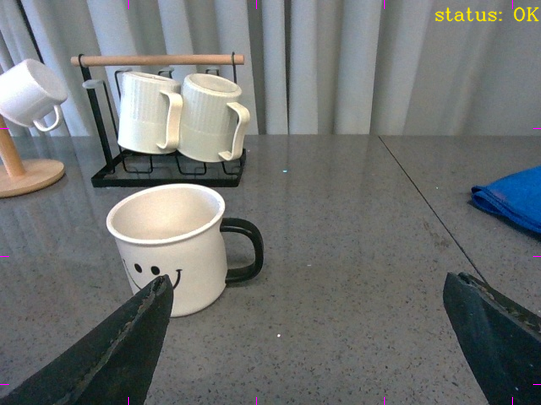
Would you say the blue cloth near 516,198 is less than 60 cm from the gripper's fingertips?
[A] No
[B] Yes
B
